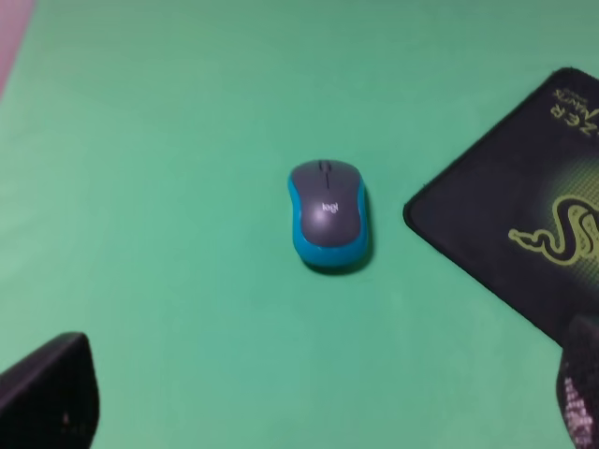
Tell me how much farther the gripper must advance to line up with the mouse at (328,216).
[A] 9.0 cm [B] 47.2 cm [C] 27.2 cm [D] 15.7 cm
C

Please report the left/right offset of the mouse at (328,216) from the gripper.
Right by 1.6 cm.

